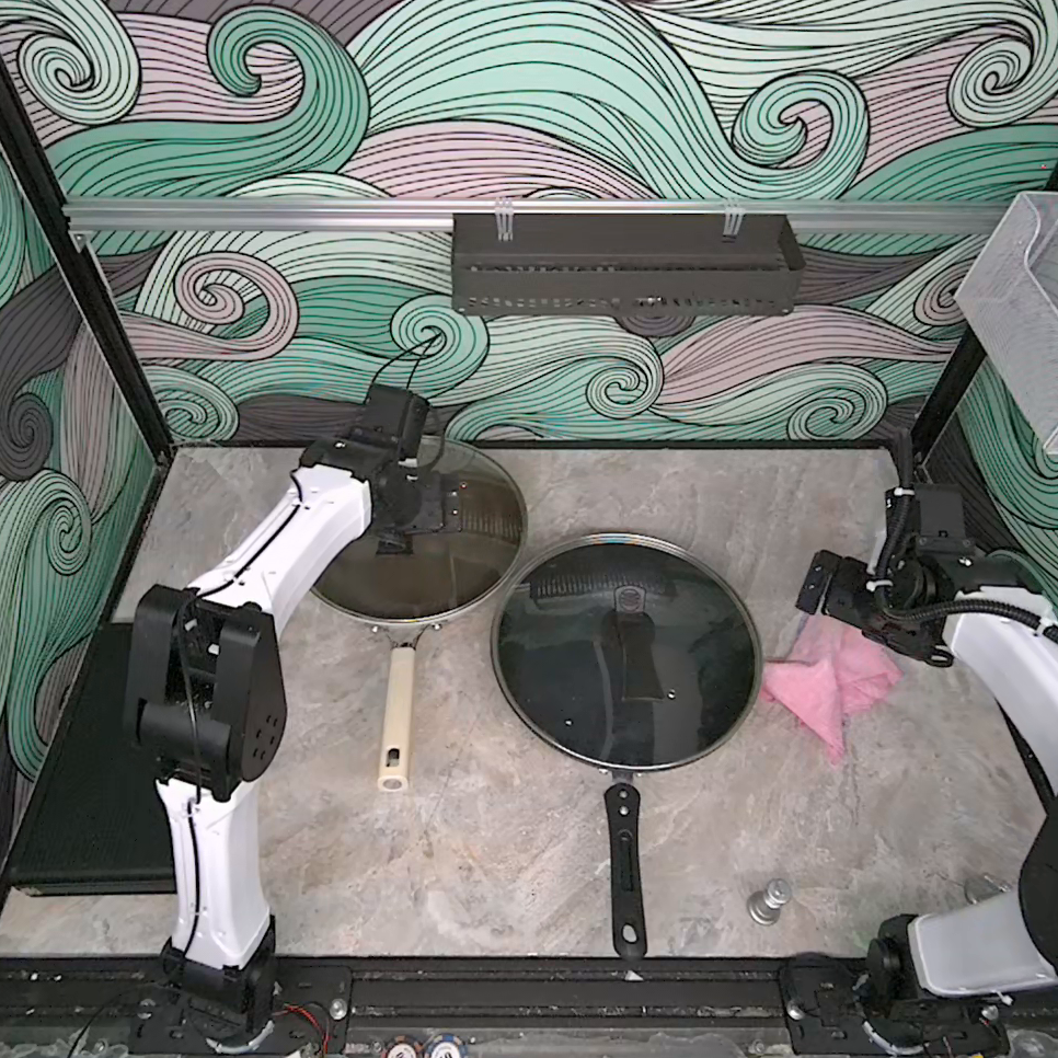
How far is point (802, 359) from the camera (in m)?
1.166
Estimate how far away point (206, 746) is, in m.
0.530
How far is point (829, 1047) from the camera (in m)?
0.726
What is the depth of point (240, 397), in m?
1.211
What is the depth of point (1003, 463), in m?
1.081
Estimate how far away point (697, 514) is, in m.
1.161
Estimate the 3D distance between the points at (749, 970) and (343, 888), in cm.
41.4
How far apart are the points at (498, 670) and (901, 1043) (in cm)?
49.5
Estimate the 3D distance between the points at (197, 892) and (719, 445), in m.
0.958
